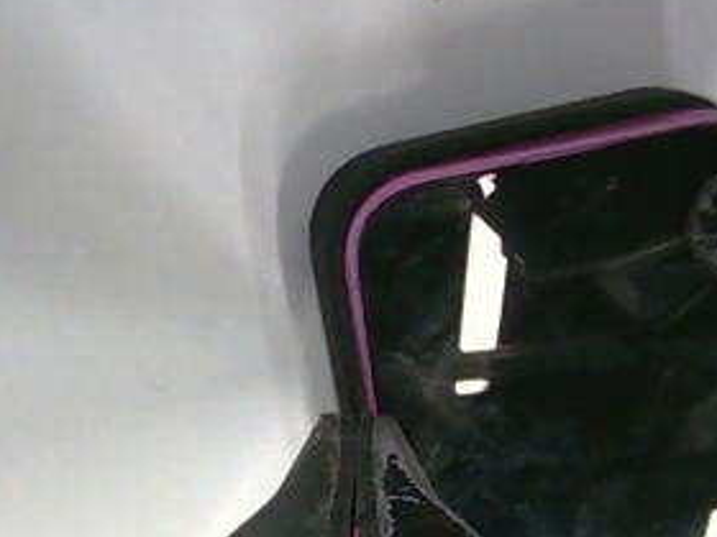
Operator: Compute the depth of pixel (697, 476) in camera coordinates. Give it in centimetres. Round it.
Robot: 19
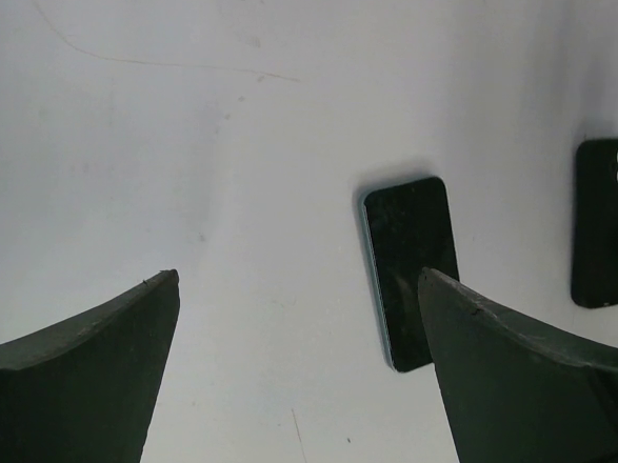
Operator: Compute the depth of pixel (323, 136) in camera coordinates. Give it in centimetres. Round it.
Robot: 29
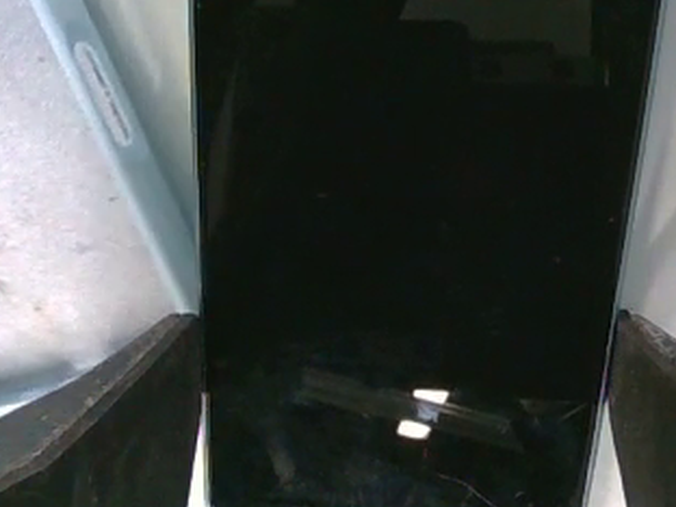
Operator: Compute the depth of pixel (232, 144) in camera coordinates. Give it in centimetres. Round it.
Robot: 15
